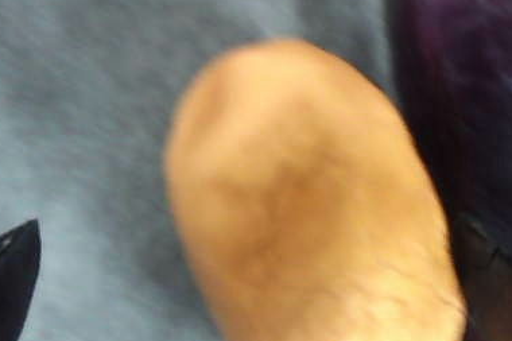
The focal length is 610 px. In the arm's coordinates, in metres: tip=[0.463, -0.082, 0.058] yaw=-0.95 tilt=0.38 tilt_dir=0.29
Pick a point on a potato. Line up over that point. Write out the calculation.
Potato: pixel (313, 233)
Spot straight below the gripper: (248, 237)
Error right in the image ≈ 0.013 m
Error up in the image ≈ 0.002 m
Image right, in the arm's axes = (cos(yaw), sin(yaw)) = (cos(-0.95), sin(-0.95)) = (0.582, -0.813)
Image up, in the arm's axes = (-sin(yaw), cos(yaw)) = (0.813, 0.582)
Move = error right * image right + error up * image up = 0.013 * (0.582, -0.813) + 0.002 * (0.813, 0.582) = (0.009, -0.009) m
Target = tip + move = (0.463, -0.082) + (0.009, -0.009) = (0.472, -0.091) m
Length of the move = sqrt(0.009^2 + (-0.009)^2) = 0.013 m
Lined up to begin with (within 0.02 m)? 0.013 < 0.02, so yes
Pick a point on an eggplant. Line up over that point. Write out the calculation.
Eggplant: pixel (489, 59)
Spot straight below the gripper: (248, 237)
Error right in the image ≈ 0.059 m
Error up in the image ≈ 0.040 m
Image right, in the arm's axes = (cos(yaw), sin(yaw)) = (cos(-0.95), sin(-0.95)) = (0.582, -0.813)
Image up, in the arm's axes = (-sin(yaw), cos(yaw)) = (0.813, 0.582)
Move = error right * image right + error up * image up = 0.059 * (0.582, -0.813) + 0.040 * (0.813, 0.582) = (0.067, -0.025) m
Target = tip + move = (0.463, -0.082) + (0.067, -0.025) = (0.530, -0.107) m
Length of the move = sqrt(0.067^2 + (-0.025)^2) = 0.072 m
Lined up to begin with (within 0.02 m)? 0.072 >= 0.02, so no
